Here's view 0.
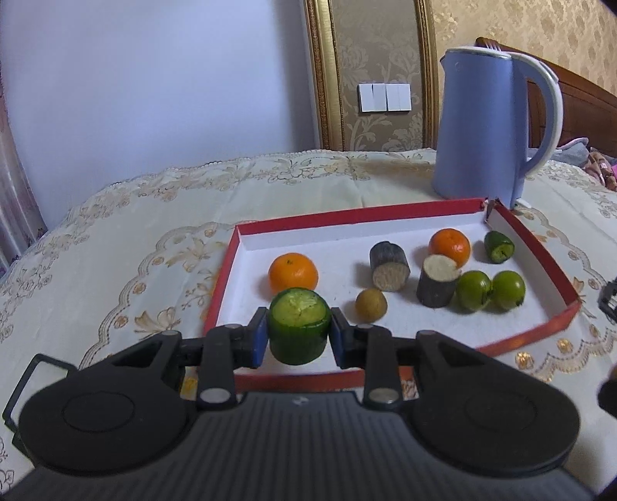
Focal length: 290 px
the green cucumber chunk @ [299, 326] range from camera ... 12.7 cm
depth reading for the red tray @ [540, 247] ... 22.0 cm
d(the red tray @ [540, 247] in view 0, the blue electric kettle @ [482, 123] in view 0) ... 17.8 cm
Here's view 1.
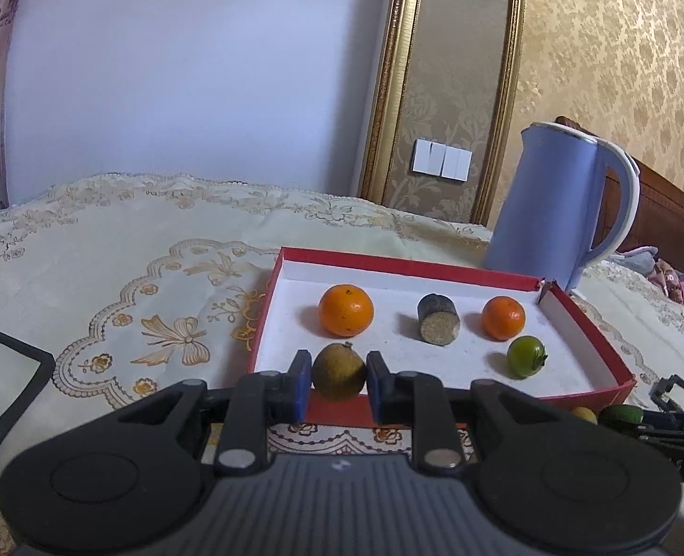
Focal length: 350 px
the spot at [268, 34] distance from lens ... 76.9 cm
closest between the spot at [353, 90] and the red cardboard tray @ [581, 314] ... The red cardboard tray @ [581, 314]
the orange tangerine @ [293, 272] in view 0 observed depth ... 24.0 cm
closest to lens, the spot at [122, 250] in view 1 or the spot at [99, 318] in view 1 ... The spot at [99, 318] in view 1
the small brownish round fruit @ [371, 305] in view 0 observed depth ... 21.4 cm
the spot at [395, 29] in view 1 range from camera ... 71.9 cm
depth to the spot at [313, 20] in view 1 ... 76.7 cm
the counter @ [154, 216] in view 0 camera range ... 45.6 cm
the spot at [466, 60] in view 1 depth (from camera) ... 79.1 cm
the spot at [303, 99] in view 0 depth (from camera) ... 85.0 cm
